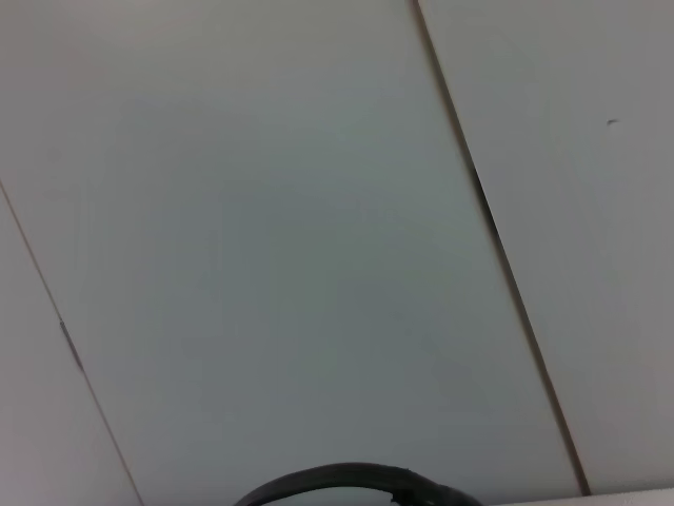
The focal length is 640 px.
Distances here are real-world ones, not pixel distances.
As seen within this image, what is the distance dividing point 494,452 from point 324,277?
167 millimetres

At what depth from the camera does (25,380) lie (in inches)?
23.89

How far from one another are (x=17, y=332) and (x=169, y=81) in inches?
11.58

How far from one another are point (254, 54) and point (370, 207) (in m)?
0.129

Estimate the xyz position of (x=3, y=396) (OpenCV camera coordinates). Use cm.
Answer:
(-32.9, 13.8, 62.2)

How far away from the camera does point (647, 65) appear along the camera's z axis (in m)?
0.333

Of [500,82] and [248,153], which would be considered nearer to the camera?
[500,82]

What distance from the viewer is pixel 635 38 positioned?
0.331 metres

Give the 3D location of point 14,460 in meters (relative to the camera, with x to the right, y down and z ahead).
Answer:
(-0.328, 0.204, 0.639)

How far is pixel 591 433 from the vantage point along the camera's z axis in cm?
40.2

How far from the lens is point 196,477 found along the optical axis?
56.3 cm

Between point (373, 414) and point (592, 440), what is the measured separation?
0.150 m

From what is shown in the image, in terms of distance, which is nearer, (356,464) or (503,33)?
(503,33)

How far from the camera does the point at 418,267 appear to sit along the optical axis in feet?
1.391

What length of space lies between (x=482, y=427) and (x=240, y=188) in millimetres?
239

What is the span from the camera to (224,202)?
0.474 meters

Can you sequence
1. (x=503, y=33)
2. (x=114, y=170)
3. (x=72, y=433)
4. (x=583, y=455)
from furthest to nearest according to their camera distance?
1. (x=72, y=433)
2. (x=114, y=170)
3. (x=583, y=455)
4. (x=503, y=33)

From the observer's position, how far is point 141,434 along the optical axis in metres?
0.575

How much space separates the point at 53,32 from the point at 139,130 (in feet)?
0.335

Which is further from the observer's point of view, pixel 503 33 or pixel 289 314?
pixel 289 314

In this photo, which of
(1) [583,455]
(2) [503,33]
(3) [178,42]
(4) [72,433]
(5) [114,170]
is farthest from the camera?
(4) [72,433]

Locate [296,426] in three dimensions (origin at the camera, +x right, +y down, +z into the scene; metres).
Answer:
(-0.038, 0.136, 0.505)

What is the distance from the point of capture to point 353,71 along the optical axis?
406 millimetres
